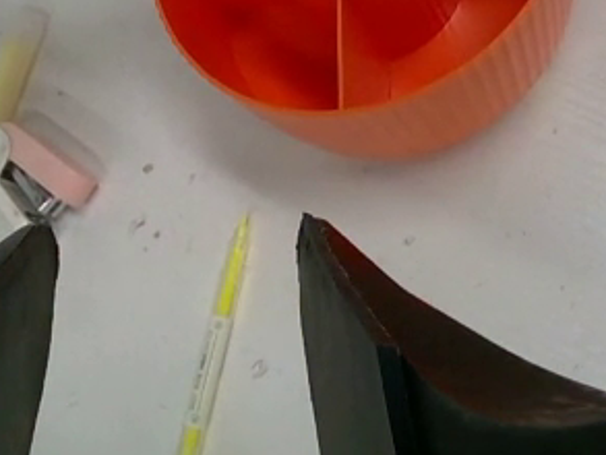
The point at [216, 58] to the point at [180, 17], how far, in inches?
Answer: Approx. 0.8 inches.
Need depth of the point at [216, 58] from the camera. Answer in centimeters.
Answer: Approx. 31.0 centimeters.
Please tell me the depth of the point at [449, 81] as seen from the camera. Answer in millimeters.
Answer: Approx. 256 millimeters.
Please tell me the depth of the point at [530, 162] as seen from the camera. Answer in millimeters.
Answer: Approx. 334 millimeters.
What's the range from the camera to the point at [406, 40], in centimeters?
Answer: Approx. 31.4 centimeters.
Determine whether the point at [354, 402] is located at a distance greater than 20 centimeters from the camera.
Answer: No.
